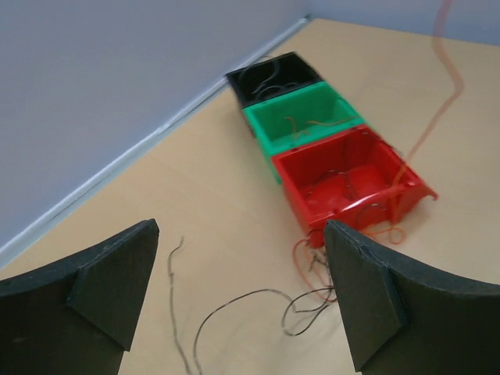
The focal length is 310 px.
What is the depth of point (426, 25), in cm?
68.4
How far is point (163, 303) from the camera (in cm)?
38.5
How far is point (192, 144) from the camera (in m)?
0.574
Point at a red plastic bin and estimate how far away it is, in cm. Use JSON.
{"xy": [337, 177], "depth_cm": 46.1}
